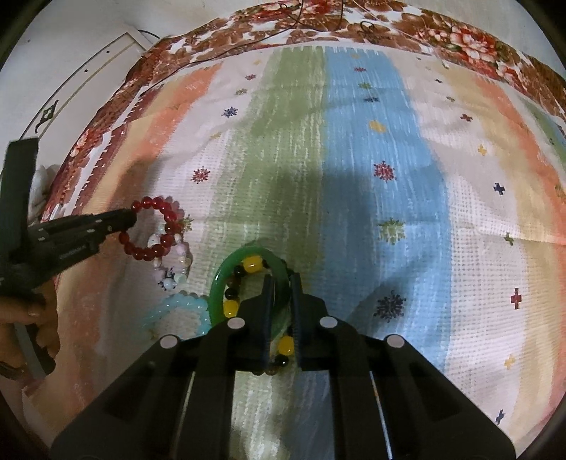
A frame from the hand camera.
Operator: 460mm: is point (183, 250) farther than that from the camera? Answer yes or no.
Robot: no
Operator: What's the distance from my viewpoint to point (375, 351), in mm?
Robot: 66mm
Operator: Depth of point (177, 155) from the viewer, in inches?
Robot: 9.8in
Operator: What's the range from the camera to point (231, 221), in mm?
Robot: 191mm
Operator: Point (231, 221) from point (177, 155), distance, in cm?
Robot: 14.2cm
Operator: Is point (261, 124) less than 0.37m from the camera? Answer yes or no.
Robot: yes
